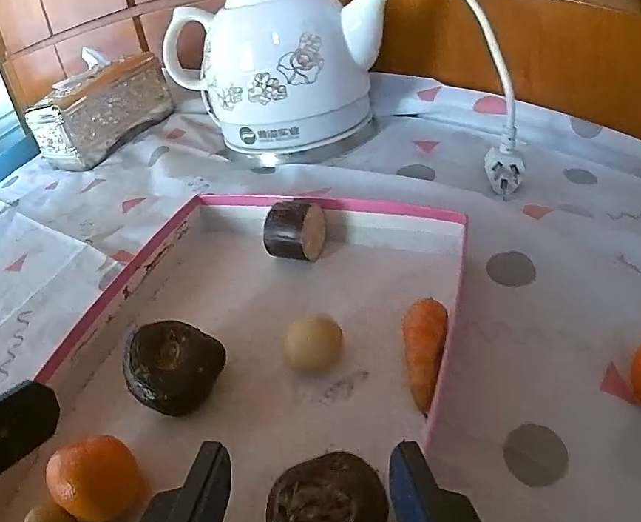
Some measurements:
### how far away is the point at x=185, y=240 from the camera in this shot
0.297 m.

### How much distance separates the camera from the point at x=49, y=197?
0.454 m.

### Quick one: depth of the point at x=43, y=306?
0.290 m.

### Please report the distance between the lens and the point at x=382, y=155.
0.369 m.

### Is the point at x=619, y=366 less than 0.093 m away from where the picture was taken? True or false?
False.

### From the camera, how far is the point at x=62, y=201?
0.434 m.

